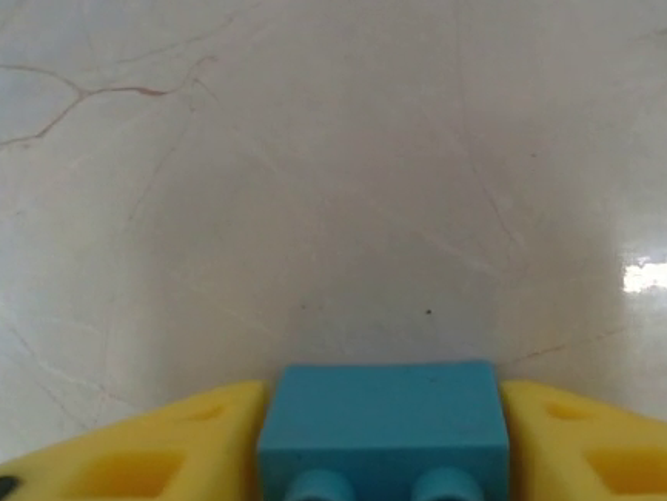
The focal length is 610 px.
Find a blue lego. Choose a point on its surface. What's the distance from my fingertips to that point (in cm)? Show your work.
Where the fingertips would meet: at (383, 413), depth ≈ 9.3 cm
Blue lego: at (381, 458), depth ≈ 7.3 cm
Forward = object depth - fingertip depth = 7.3 - 9.3 = -2.0 cm
Right of the fingertips ≈ 0.0 cm
Down from the fingertips ≈ -0.2 cm
Straight-line distance = sqrt(forward^2 + right^2 + down^2) = sqrt((-2.0)^2 + 0.0^2 + (-0.2)^2) = 2.0 cm
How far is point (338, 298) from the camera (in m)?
0.090
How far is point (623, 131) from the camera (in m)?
0.081
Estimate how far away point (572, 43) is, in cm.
7.9
